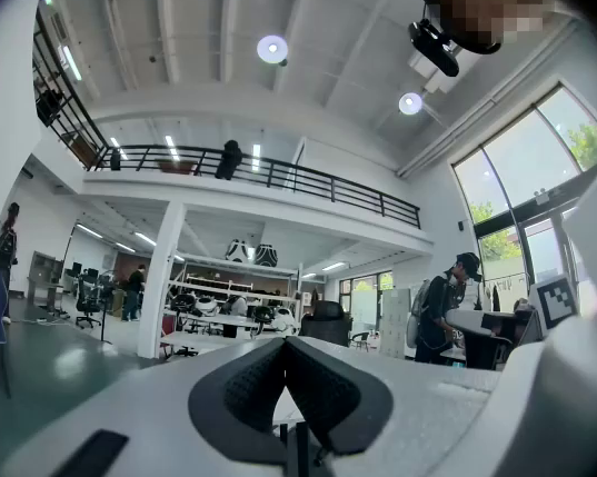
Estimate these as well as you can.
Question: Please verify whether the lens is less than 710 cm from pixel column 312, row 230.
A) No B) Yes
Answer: B

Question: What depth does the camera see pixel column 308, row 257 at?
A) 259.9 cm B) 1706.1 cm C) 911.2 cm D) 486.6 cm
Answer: D

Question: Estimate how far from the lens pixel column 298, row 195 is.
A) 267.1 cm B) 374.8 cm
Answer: A

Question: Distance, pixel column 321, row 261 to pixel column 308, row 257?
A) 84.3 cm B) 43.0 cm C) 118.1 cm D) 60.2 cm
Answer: B

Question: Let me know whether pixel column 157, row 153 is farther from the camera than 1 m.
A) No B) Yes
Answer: B

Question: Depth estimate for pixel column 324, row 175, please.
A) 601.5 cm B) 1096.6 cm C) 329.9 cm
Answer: C

